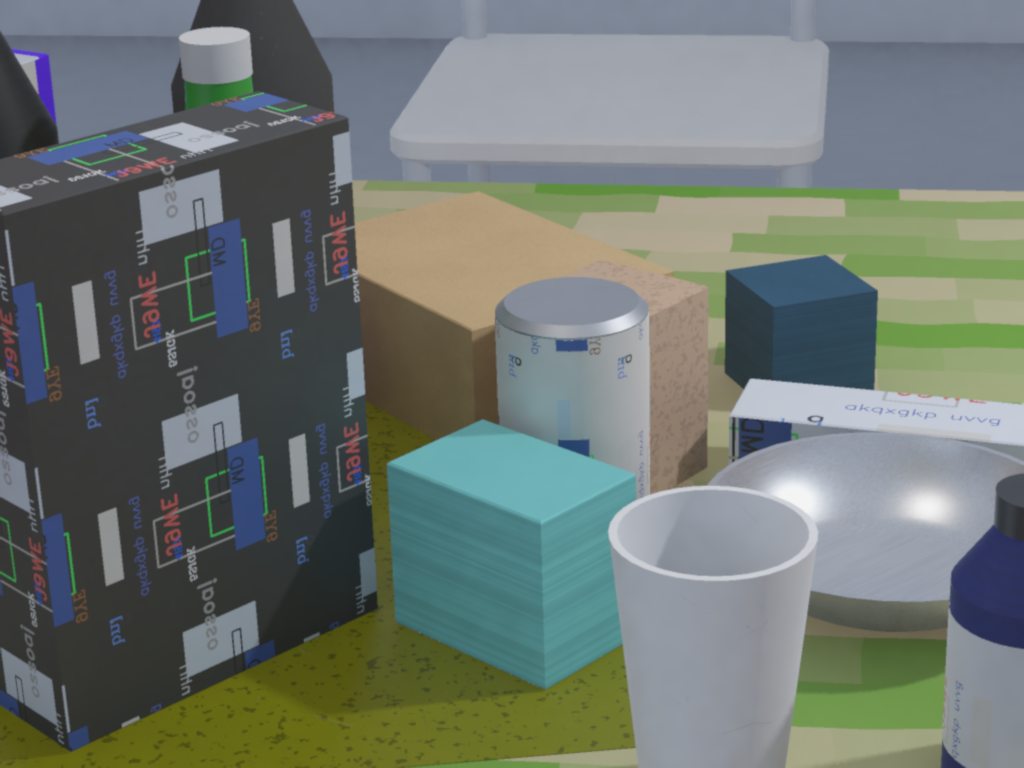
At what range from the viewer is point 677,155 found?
2227 millimetres

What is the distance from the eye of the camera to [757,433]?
3.460ft

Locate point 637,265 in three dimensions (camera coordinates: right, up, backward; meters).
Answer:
(0.064, 0.060, -1.146)

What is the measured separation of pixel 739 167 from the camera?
222.7 cm

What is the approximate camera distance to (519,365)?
94.8 centimetres

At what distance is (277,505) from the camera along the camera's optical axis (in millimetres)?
910

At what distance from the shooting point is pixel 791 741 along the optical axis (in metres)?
0.863

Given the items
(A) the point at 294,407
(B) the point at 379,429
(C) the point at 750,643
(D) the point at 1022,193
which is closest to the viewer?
(C) the point at 750,643

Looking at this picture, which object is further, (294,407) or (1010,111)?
(1010,111)

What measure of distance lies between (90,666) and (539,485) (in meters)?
0.190

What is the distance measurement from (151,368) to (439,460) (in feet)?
0.452

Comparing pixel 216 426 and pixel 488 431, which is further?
pixel 488 431

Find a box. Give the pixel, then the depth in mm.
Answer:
(177, 410), 861 mm

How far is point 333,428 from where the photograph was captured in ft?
3.020

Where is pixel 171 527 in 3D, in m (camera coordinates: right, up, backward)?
(-0.132, -0.056, -0.874)

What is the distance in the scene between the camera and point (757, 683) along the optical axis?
778 millimetres

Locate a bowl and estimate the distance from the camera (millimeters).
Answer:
(882, 518), 1017 millimeters

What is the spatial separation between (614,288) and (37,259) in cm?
27.6

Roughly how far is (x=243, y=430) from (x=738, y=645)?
230 mm
